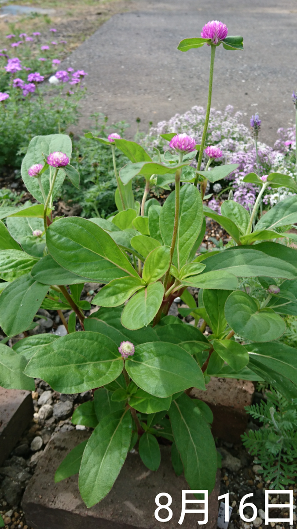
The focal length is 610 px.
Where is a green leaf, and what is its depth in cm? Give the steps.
Pixel: (76, 363)
Edges: (26, 369), (121, 356)
Size in the image = √((121 - 26)² + (369 - 356)²) = 96 px
Physical size ≈ 8.5 cm
Distance from the camera = focal length × physical size / size in the image = 610 × 8.5 / 96 = 54.0 cm
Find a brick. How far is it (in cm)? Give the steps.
Pixel: (227, 405)
Edges: (223, 378), (233, 442)
Size in the image = √((233 - 223)² + (442 - 378)²) = 65 px
Physical size ≈ 7.8 cm
Distance from the camera = focal length × physical size / size in the image = 610 × 7.8 / 65 = 73.2 cm
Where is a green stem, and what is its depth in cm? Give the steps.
Pixel: (207, 111)
Edges: (196, 187), (215, 46)
Size in the image = √((215 - 196)² + (187 - 46)²) = 142 px
Physical size ≈ 13.0 cm
Distance from the camera = focal length × physical size / size in the image = 610 × 13.0 / 142 = 55.8 cm
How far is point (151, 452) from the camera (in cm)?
65.6
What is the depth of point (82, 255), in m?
0.561
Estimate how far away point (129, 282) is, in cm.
57.0
